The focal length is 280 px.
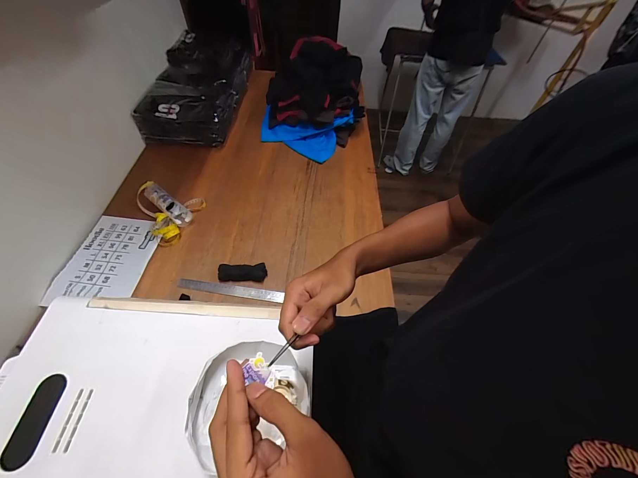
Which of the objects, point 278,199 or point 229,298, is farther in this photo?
point 278,199

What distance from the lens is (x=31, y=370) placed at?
45.7 centimetres

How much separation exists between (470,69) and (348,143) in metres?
1.163

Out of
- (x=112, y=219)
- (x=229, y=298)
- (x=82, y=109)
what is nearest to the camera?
(x=229, y=298)

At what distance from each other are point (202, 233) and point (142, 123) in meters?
0.520

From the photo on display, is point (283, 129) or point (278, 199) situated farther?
point (283, 129)

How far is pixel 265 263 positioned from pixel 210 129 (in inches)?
22.58

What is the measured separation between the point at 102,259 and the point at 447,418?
98.2cm

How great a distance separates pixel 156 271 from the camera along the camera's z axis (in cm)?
77.6

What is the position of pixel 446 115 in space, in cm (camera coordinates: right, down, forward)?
(89.8, -86.8, 194.5)

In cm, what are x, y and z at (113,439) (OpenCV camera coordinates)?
(-31.5, 30.8, 42.4)

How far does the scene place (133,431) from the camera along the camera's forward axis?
43.4cm

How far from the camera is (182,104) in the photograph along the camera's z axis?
1.004 m

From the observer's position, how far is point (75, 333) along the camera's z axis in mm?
493

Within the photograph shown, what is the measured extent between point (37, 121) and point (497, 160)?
57.22 inches

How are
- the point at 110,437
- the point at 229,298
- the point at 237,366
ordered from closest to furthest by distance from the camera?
the point at 237,366, the point at 110,437, the point at 229,298

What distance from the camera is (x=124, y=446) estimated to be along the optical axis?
0.421 m

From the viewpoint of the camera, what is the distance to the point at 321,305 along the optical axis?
291 millimetres

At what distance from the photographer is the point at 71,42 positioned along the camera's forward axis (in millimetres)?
911

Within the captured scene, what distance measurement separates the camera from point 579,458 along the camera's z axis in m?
0.190

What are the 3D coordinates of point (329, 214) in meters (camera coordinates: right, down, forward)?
(0.035, -0.083, 0.933)

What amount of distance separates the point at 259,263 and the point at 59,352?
432mm

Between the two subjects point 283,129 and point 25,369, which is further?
point 283,129
